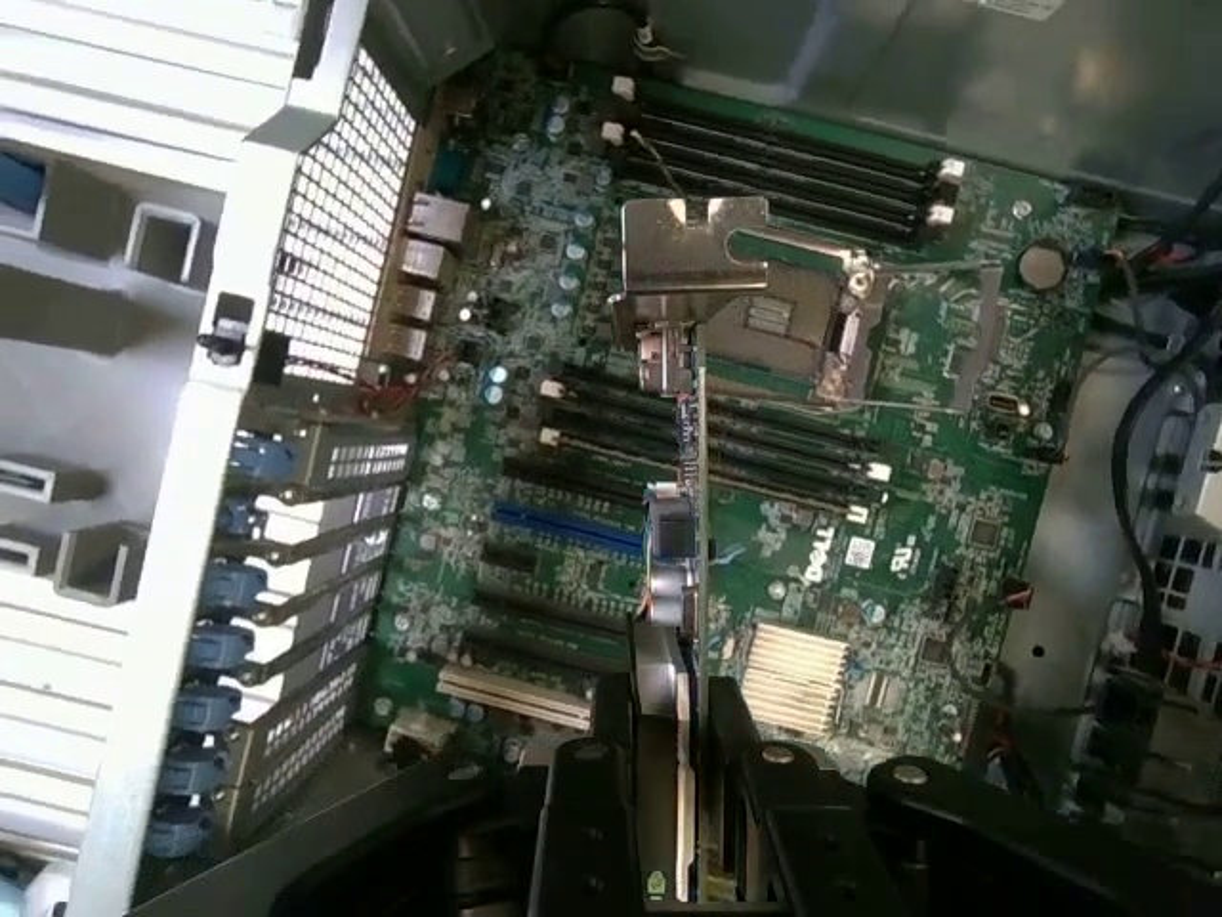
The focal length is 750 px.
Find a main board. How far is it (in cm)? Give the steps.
Location: (871, 524)
Edge pixels: (419, 391), (1040, 509)
Size in the image = sqrt((1040 - 419)^2 + (509 - 391)^2) = 632 px
Actual size: about 28.7 cm
Depth = focal length * actual size / size in the image = 750 * 28.7 / 632 = 34.1 cm
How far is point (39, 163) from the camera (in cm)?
32.7
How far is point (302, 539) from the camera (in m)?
0.250
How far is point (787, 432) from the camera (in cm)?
33.9
